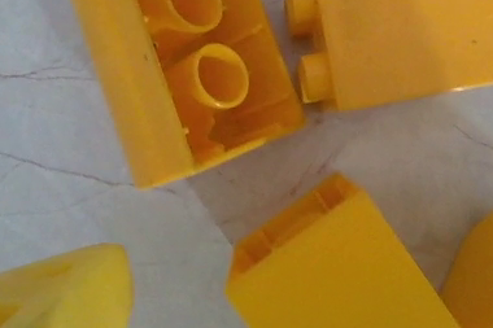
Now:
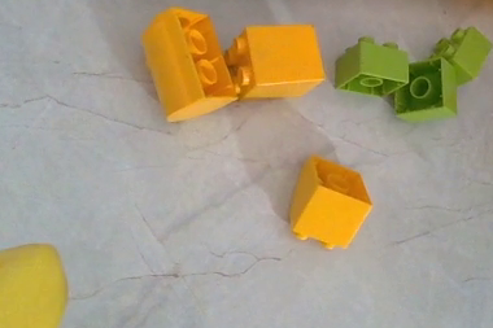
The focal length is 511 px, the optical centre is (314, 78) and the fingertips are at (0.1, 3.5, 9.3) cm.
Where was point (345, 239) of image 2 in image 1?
out of view
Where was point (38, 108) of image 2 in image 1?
out of view
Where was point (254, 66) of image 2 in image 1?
[333, 59]
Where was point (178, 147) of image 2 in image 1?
[190, 218]
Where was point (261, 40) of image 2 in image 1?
out of view
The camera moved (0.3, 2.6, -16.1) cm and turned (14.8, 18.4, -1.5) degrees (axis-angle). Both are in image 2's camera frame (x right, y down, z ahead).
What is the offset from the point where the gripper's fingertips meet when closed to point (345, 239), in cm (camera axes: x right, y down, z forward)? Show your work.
Match in image 1: out of view, so can't triangulate
Depth by eye ≈ 26.1 cm
Right of the camera = (x − centre x) × depth / focal length = (345 − 314) × 26.1 / 511 = 1.6 cm
Down from the camera = (y − centre y) × depth / focal length = (239 − 78) × 26.1 / 511 = 8.2 cm
Offset = (right, down, depth) − fingertips = (1.6, 8.2, 26.1) − (0.1, 3.5, 9.3) = (1.5, 4.7, 16.8) cm
Between the fingers? no
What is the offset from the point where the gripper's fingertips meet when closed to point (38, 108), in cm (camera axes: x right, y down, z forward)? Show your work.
Match in image 1: out of view, so can't triangulate
Depth by eye ≈ 23.4 cm
Right of the camera ≈ -12.8 cm
Down from the camera ≈ 1.4 cm
Offset = (right, down, depth) − fingertips = (-12.8, 1.4, 23.4) − (0.1, 3.5, 9.3) = (-12.9, -2.1, 14.1) cm
Between the fingers? no
